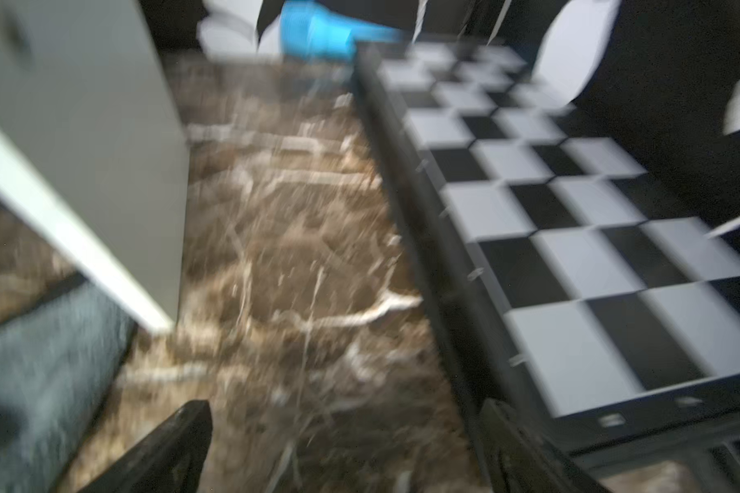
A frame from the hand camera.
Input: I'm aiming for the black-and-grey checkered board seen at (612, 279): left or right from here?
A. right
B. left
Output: A.
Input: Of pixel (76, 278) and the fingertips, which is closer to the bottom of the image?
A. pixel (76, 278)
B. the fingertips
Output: B.
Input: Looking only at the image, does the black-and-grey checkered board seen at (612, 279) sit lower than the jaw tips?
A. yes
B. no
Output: B.
